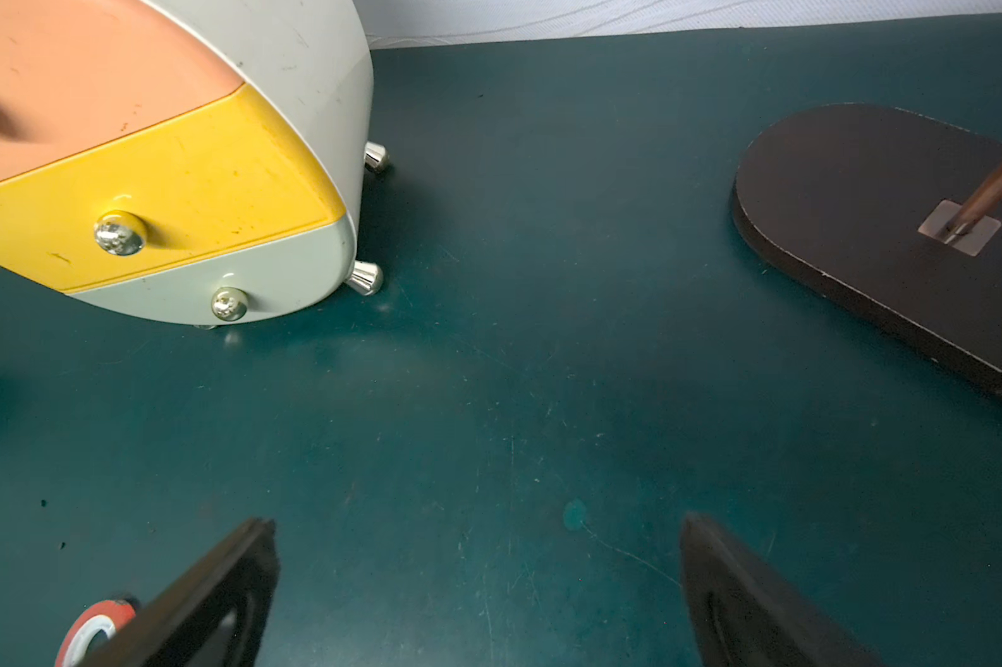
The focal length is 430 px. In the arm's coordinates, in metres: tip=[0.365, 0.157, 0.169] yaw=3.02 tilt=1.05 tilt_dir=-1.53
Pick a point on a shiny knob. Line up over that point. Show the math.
Shiny knob: at (119, 231)
Spot straight below the gripper: (553, 579)
Error right in the image ≈ -0.187 m
Error up in the image ≈ 0.136 m
Image right, in the arm's axes = (cos(yaw), sin(yaw)) = (cos(3.02), sin(3.02)) = (-0.993, 0.121)
Image up, in the arm's axes = (-sin(yaw), cos(yaw)) = (-0.121, -0.993)
Move = error right · image right + error up · image up = -0.187 · (-0.993, 0.121) + 0.136 · (-0.121, -0.993) = (0.169, -0.158) m
Goal = tip + move = (0.365, 0.157) + (0.169, -0.158) = (0.534, -0.001) m
Length of the move = √(0.169² + (-0.158)²) = 0.231 m
Lined up to begin with (within 0.02 m)? 0.231 ≥ 0.02, so no
